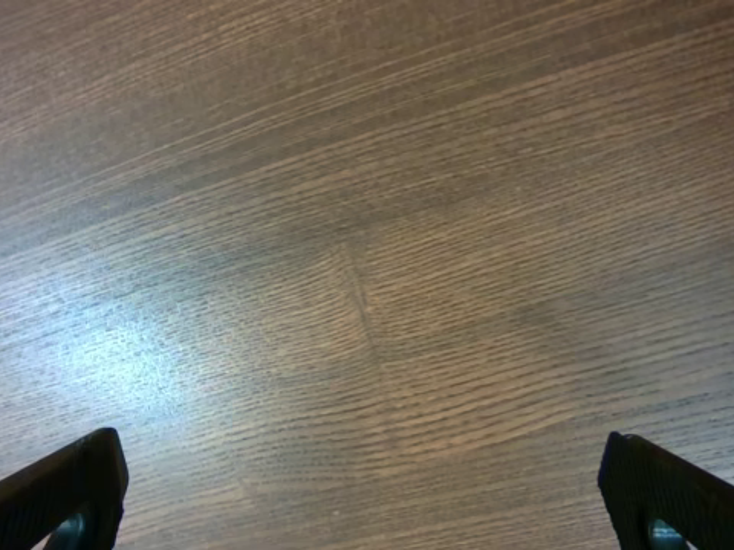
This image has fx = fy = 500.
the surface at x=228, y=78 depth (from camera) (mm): 232
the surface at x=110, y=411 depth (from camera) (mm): 240
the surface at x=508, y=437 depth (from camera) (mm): 207
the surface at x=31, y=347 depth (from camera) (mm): 248
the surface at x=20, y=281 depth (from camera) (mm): 250
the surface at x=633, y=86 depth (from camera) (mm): 200
